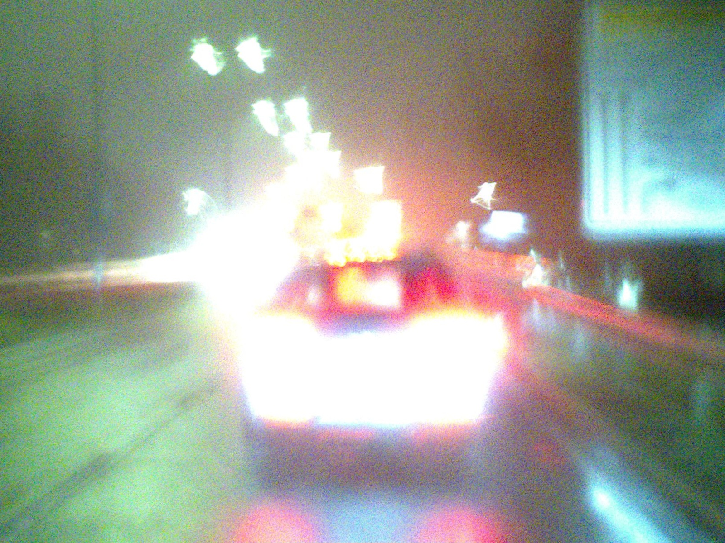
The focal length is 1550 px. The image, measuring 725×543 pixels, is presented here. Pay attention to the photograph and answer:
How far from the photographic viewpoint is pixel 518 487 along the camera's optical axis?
970 centimetres

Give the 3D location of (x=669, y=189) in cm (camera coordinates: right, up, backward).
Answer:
(420, 111, -2127)

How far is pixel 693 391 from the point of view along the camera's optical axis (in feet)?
50.9

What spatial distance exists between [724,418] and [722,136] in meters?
8.67

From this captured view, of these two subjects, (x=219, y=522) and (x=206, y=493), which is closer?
(x=219, y=522)

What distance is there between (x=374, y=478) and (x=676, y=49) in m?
12.9

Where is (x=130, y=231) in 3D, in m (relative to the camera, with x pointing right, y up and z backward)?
(-5.61, 0.95, -37.44)

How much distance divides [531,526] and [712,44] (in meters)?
13.9

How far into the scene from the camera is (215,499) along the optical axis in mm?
9398

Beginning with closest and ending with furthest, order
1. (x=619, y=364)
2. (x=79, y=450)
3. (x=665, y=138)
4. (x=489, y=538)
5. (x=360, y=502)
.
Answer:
(x=489, y=538), (x=360, y=502), (x=79, y=450), (x=619, y=364), (x=665, y=138)

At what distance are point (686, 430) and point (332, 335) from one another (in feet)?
12.9

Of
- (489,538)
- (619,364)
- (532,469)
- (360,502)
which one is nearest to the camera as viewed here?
(489,538)

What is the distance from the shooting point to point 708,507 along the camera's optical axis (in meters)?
9.12

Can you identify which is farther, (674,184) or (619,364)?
(674,184)

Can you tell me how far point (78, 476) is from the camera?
393 inches

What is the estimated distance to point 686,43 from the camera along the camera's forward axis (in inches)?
837

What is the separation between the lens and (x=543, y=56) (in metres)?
21.3

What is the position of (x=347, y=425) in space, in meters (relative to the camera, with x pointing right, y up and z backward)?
(-0.09, -0.96, -9.73)

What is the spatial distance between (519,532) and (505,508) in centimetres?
49

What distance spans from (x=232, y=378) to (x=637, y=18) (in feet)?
42.7

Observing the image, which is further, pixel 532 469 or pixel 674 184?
pixel 674 184

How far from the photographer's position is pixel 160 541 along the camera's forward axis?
26.9ft

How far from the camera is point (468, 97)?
21520 mm
